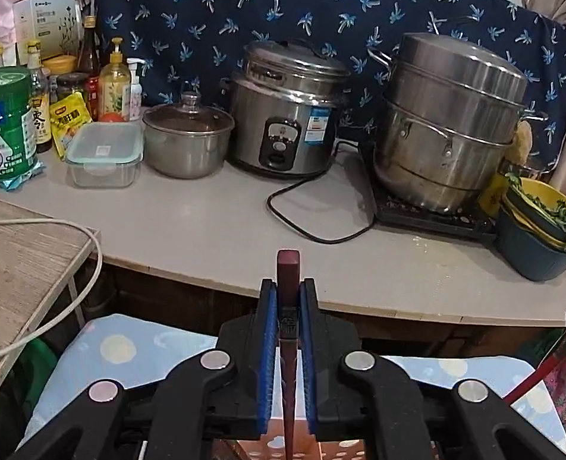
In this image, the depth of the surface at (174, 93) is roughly one hundred one centimetres.
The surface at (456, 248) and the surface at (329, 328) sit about sixty-seven centimetres from each other.
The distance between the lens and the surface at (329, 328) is ten centimetres.
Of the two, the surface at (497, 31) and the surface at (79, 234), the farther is the surface at (497, 31).
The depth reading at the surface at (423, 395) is seven centimetres.
